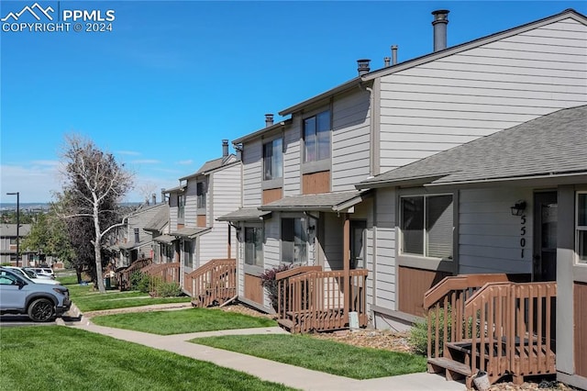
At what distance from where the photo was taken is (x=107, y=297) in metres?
29.5

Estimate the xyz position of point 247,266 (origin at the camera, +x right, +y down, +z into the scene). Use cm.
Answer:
(-168, 258, 2106)

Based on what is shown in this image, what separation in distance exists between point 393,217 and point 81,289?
107 feet

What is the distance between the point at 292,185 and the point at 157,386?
10.4 metres

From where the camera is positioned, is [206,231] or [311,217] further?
[206,231]

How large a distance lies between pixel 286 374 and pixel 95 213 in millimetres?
27676

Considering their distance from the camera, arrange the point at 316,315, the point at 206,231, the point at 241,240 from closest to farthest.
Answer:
1. the point at 316,315
2. the point at 241,240
3. the point at 206,231

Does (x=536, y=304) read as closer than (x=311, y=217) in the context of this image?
Yes

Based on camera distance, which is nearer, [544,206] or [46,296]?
[544,206]

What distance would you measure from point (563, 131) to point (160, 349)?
8981 mm

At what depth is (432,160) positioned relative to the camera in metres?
12.6

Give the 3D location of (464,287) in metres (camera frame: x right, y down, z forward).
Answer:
(2.55, 1.37, 8.65)

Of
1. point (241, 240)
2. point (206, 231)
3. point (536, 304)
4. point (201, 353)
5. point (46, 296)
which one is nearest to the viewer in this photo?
point (536, 304)

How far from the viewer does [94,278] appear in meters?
44.1

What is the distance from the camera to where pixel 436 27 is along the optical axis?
47.3 feet

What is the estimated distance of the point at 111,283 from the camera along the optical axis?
43.6 metres

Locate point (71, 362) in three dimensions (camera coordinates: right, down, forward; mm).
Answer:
(-3815, 2856, 9953)

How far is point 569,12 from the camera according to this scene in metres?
13.8

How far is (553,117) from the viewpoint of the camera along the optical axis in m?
12.6

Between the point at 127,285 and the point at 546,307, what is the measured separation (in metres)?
32.0

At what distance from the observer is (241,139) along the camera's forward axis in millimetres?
22078

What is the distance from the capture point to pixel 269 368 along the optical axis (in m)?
9.55

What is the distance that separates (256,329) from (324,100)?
6.25 m
